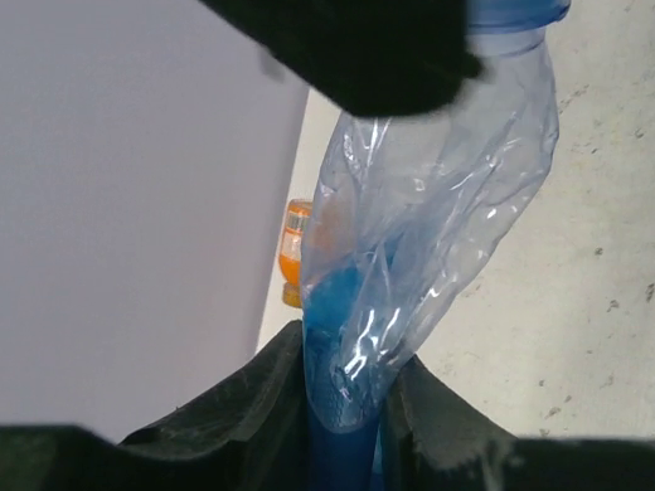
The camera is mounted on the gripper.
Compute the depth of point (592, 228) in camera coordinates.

34.6 cm

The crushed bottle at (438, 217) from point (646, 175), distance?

27.3 cm

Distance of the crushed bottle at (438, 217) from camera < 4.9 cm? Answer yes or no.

no

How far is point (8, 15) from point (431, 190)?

68.2 cm

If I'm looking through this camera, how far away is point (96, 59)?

67.5 cm

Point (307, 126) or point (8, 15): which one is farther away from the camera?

point (307, 126)

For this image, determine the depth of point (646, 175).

32.1 cm

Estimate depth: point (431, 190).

11.1 cm

